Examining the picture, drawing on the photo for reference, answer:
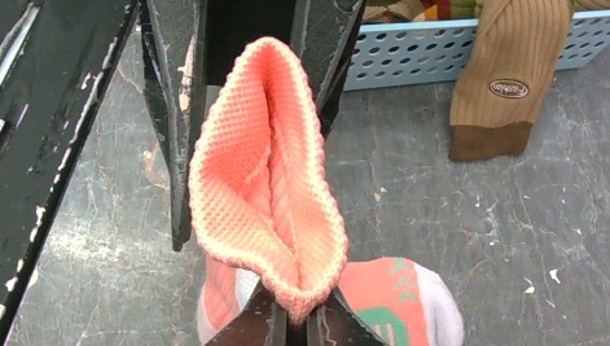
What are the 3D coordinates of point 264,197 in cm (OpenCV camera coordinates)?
(-1.0, 0.6, 13.7)

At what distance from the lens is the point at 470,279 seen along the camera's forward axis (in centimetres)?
39.3

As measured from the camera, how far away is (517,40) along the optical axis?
0.388 m

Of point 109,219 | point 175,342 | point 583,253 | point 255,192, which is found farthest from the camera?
point 583,253

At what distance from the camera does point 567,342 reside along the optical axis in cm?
38.5

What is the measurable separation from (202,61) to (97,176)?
9.36 inches

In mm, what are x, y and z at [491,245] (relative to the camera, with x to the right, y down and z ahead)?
(137, 54, 409)

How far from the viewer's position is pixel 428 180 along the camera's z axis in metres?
0.424

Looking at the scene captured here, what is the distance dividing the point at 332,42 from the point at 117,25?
0.318 meters

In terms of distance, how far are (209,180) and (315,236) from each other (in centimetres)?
3.0

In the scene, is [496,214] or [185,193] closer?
[185,193]

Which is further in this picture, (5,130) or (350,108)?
(350,108)

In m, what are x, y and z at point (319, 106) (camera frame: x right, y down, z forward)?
(0.004, -0.019, 0.167)

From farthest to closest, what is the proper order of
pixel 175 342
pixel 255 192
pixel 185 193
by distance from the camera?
pixel 175 342
pixel 185 193
pixel 255 192

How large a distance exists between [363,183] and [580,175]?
18.6cm

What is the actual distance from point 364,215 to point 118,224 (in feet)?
0.553

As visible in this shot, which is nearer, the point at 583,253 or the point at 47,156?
the point at 47,156

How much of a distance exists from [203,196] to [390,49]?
0.299m

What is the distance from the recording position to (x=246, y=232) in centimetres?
12.6

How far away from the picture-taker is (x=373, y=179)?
0.416 meters

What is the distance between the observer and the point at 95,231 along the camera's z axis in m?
0.360

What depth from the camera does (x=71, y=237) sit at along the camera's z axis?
1.165ft

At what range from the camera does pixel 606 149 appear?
0.471 m
